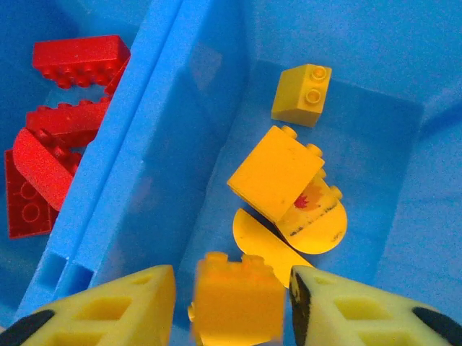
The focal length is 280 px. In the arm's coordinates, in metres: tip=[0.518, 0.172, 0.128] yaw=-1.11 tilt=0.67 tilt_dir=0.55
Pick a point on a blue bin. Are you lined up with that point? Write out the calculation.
Blue bin: pixel (387, 132)
Going straight down, the gripper lands at: (232, 280)
Gap right in the picture ≈ 0.103 m
Gap up in the picture ≈ 0.083 m
Picture right, in the arm's axes = (cos(yaw), sin(yaw)) = (cos(-1.11), sin(-1.11)) = (0.445, -0.896)
Picture up, in the arm's axes = (-sin(yaw), cos(yaw)) = (0.896, 0.445)
Move = gap right × picture right + gap up × picture up = 0.103 × (0.445, -0.896) + 0.083 × (0.896, 0.445) = (0.120, -0.055) m
Target = tip + move = (0.518, 0.172) + (0.120, -0.055) = (0.638, 0.117) m
Length of the move = √(0.120² + (-0.055)²) = 0.132 m
Lined up (within 0.02 m)? 0.132 ≥ 0.02, so no
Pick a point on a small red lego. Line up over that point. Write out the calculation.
Small red lego: pixel (81, 61)
Going straight down, the gripper lands at: (232, 280)
Gap right in the picture ≈ -0.109 m
Gap up in the picture ≈ 0.136 m
Picture right, in the arm's axes = (cos(yaw), sin(yaw)) = (cos(-1.11), sin(-1.11)) = (0.445, -0.896)
Picture up, in the arm's axes = (-sin(yaw), cos(yaw)) = (0.896, 0.445)
Move = gap right × picture right + gap up × picture up = -0.109 × (0.445, -0.896) + 0.136 × (0.896, 0.445) = (0.073, 0.158) m
Target = tip + move = (0.518, 0.172) + (0.073, 0.158) = (0.591, 0.330) m
Length of the move = √(0.073² + 0.158²) = 0.174 m
Lined up before the move (within 0.02 m)? 0.174 ≥ 0.02, so no
